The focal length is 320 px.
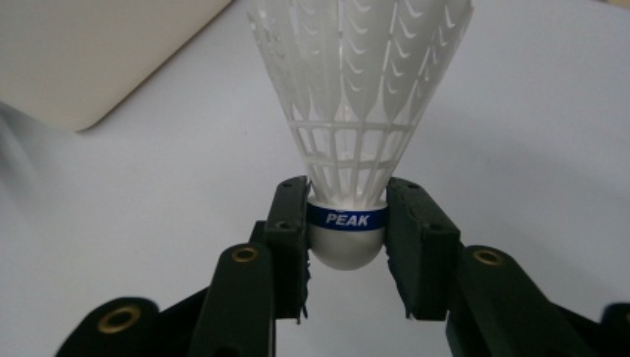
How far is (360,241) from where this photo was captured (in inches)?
3.19

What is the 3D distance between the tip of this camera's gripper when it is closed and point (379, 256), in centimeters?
10.4

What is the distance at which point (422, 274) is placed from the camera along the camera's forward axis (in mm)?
68

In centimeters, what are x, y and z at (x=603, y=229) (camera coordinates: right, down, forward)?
(16.2, 2.8, 17.9)

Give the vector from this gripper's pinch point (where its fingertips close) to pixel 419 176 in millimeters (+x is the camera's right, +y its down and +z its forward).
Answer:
(62, -10, 103)

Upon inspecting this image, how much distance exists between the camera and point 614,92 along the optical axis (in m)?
0.206

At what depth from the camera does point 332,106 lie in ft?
0.219

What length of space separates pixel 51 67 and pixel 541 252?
362mm

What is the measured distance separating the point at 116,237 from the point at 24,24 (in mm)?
162

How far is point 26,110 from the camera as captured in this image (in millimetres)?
263

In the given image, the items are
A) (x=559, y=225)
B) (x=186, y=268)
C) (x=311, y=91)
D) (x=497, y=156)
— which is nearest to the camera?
(x=311, y=91)

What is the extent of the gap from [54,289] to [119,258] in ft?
0.194

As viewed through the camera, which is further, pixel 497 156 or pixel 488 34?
pixel 488 34

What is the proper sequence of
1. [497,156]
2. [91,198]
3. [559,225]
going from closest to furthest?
[559,225] < [497,156] < [91,198]

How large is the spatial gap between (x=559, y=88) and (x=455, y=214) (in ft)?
0.378

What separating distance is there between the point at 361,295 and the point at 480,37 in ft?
0.694

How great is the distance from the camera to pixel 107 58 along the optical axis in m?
0.272

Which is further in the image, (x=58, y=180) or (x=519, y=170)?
(x=58, y=180)

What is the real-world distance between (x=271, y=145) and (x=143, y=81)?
0.522ft

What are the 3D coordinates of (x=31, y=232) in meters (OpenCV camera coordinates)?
(-0.244, 0.046, 0.277)

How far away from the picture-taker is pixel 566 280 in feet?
0.571

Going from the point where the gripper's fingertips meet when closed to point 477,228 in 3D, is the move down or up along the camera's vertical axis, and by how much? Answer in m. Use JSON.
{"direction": "down", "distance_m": 0.021}

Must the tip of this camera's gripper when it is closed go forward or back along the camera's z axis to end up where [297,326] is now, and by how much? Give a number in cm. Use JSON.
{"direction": "forward", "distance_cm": 8.6}

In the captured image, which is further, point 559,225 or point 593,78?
point 593,78

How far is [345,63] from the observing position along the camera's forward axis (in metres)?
0.062

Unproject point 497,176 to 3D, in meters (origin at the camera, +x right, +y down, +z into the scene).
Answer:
(0.116, -0.002, 0.203)

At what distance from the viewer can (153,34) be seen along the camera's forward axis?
0.289 metres
